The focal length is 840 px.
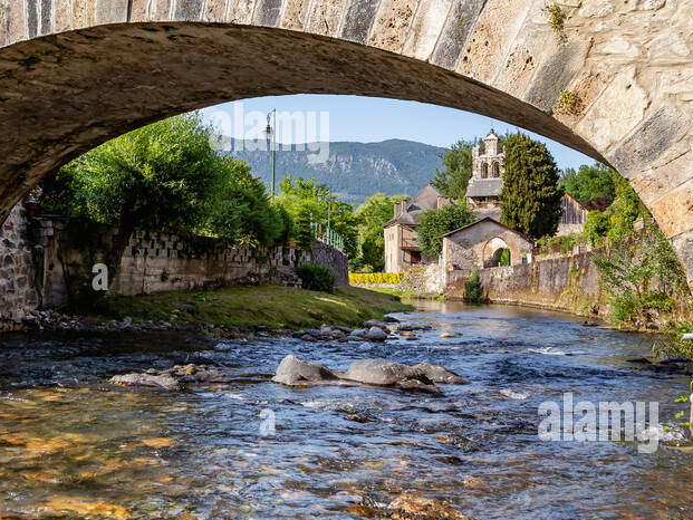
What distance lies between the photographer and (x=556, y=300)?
28.4 meters

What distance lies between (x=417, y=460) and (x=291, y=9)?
3.19 meters

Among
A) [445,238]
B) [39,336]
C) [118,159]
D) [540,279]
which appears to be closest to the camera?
[39,336]

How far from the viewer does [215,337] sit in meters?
13.1

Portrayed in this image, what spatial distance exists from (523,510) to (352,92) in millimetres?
5113

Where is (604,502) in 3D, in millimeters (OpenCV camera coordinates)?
(1133, 1068, 3963)

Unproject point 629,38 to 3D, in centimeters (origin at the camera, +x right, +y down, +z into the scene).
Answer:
(170, -134, 512)

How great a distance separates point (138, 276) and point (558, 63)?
12.1m

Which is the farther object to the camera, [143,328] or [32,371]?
[143,328]

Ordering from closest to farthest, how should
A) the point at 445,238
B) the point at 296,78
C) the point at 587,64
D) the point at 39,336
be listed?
the point at 587,64, the point at 296,78, the point at 39,336, the point at 445,238

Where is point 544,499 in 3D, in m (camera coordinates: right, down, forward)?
(0.89, 1.08, 4.03)

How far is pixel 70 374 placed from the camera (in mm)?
8095

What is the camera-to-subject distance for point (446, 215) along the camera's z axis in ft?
175

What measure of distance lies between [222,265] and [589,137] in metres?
15.7

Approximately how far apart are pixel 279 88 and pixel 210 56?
4.46 ft

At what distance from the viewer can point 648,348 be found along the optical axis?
41.5ft

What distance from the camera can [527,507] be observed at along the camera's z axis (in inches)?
153

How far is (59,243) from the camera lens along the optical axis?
1423 cm

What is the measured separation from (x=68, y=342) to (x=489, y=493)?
332 inches

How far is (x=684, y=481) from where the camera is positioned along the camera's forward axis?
4220 mm

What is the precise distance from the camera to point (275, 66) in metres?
7.44

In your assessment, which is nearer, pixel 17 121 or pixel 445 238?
pixel 17 121
